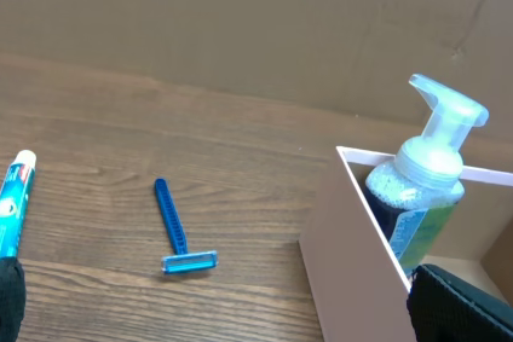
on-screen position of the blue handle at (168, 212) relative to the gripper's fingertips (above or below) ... above
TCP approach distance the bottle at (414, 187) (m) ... 0.16
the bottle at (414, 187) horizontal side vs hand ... right
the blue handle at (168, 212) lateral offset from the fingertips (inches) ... left by 2
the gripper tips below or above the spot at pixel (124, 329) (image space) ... above
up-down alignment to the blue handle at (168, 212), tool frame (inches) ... down by 6
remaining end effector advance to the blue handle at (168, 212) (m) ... 0.22
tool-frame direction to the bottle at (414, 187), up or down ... down
